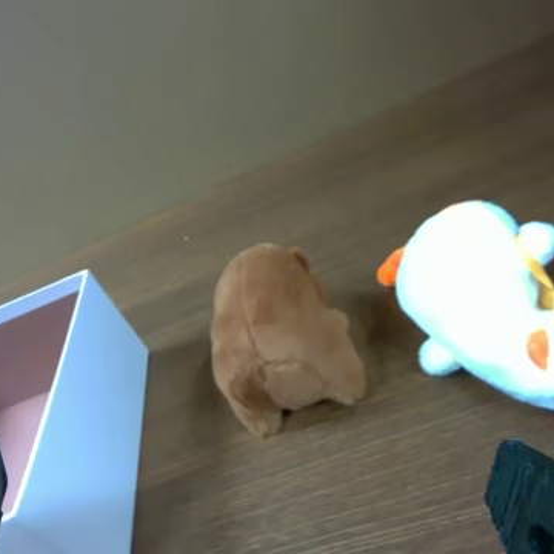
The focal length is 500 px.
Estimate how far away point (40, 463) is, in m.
0.235
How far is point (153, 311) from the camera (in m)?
0.450
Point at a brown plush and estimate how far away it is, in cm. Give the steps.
Pixel: (279, 339)
Opposite edges: (244, 252), (303, 409)
Apparent span = √((303 − 244)² + (409 − 252)²) = 168 px
True span ≈ 9.6 cm
Depth = focal length × true span ÷ apparent span = 500 × 9.6 ÷ 168 = 28.6 cm
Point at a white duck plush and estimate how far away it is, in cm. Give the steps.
Pixel: (514, 327)
Opposite edges: (490, 384), (539, 222)
Apparent span = √((539 − 490)² + (384 − 222)²) = 169 px
True span ≈ 8.7 cm
Depth = focal length × true span ÷ apparent span = 500 × 8.7 ÷ 169 = 25.7 cm
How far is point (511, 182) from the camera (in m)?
0.392
